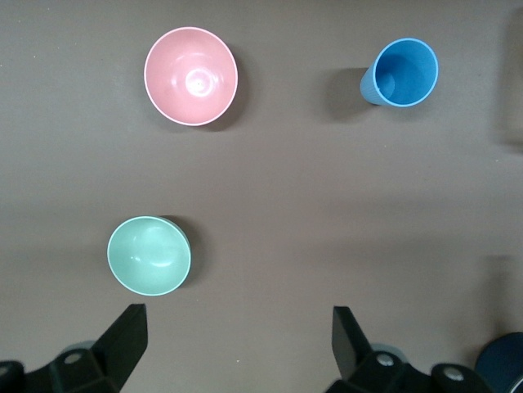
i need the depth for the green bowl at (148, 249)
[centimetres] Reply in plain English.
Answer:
Relative to the camera, the green bowl at (148, 249) sits at a depth of 55.4 cm.
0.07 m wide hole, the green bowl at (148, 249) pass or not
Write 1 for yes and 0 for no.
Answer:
0
